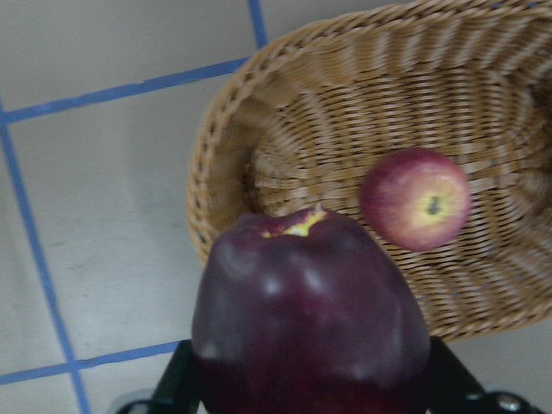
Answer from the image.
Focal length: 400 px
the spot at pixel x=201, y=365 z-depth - 13 cm
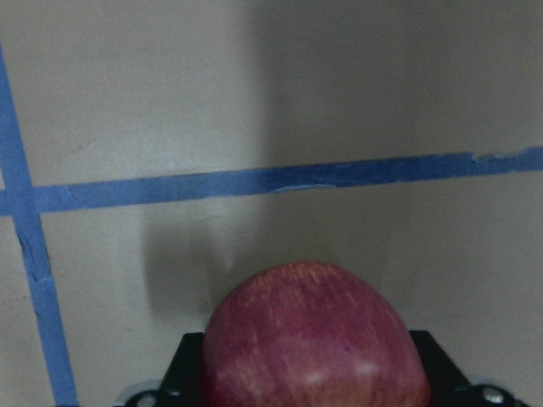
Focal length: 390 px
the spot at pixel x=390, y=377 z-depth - 11 cm
